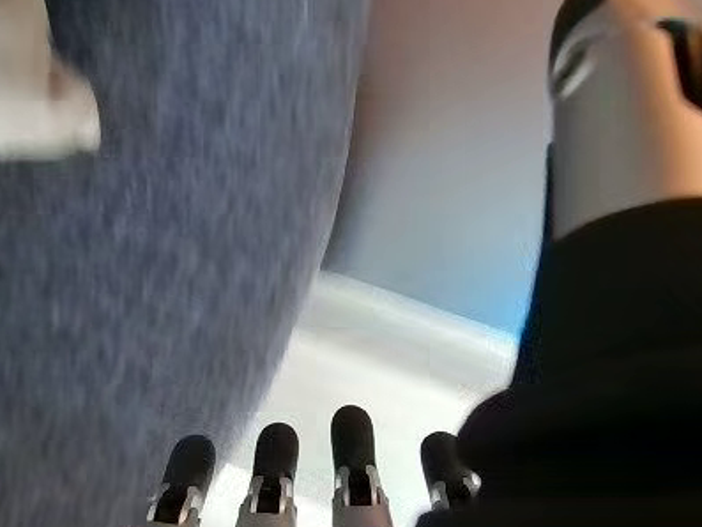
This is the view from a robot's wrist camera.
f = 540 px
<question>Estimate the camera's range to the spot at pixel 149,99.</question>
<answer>320 millimeters</answer>
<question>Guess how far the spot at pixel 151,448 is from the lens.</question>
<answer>290 millimeters</answer>
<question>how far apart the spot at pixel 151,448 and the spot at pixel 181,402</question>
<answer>30 millimeters</answer>
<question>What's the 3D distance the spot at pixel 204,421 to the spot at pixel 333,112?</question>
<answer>210 millimeters</answer>
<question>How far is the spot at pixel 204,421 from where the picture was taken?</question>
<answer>312 millimeters</answer>
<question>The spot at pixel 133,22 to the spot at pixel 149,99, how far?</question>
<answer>43 millimeters</answer>
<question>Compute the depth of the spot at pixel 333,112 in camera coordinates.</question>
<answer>356 millimeters</answer>
